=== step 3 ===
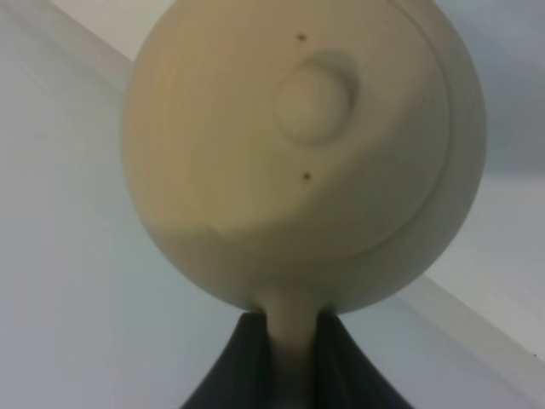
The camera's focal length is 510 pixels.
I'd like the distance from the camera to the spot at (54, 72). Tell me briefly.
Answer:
Roughly 0.388 metres from the viewpoint.
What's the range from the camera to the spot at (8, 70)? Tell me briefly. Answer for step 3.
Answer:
The depth is 0.388 metres.
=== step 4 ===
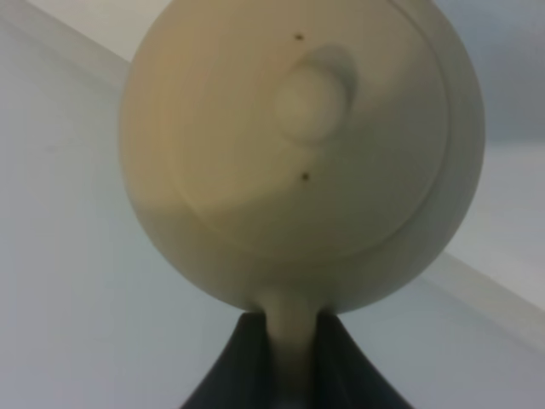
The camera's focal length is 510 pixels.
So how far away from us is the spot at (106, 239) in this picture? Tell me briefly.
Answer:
Looks like 0.379 metres.
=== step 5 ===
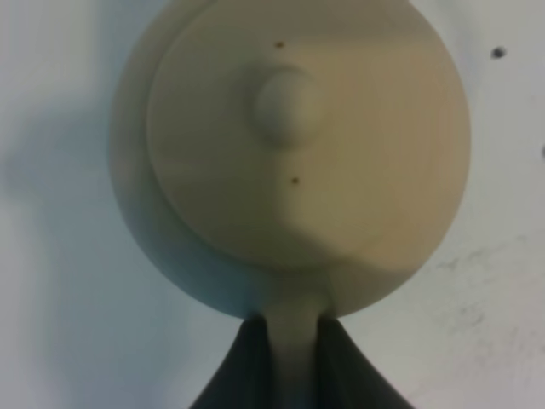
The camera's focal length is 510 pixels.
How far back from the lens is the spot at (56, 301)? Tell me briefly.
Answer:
I'd estimate 0.227 metres.
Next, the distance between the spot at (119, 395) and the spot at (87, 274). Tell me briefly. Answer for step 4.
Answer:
It comes to 0.091 metres.
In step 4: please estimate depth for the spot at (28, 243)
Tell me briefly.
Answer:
Approximately 0.386 metres.
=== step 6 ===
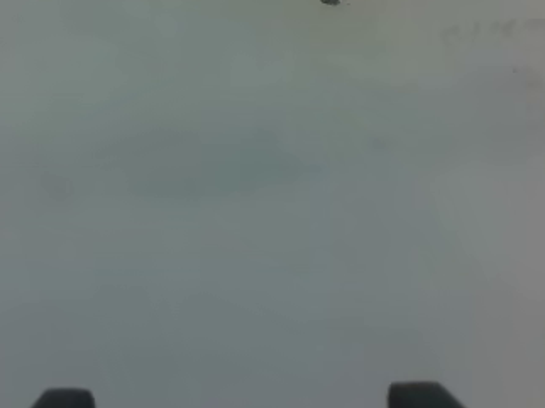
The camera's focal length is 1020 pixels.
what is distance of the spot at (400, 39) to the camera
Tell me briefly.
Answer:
Around 0.417 metres.
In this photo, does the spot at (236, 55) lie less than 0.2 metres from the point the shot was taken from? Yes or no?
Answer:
no
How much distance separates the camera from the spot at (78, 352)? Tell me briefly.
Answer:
About 0.341 metres from the camera.
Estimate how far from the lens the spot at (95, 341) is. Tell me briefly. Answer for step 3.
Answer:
0.370 metres.
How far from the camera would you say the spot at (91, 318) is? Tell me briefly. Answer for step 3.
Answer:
0.371 metres from the camera.
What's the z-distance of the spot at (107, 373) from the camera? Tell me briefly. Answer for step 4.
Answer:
0.382 metres, roughly.
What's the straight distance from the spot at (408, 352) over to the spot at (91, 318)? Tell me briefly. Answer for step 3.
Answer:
Roughly 0.231 metres.
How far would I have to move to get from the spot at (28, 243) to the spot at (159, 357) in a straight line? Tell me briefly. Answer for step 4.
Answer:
~0.129 metres
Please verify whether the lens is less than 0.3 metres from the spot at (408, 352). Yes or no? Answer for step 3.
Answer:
no
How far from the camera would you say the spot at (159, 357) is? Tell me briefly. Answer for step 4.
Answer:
Around 0.378 metres.
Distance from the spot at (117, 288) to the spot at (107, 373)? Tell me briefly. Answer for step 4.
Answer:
Close to 0.063 metres.
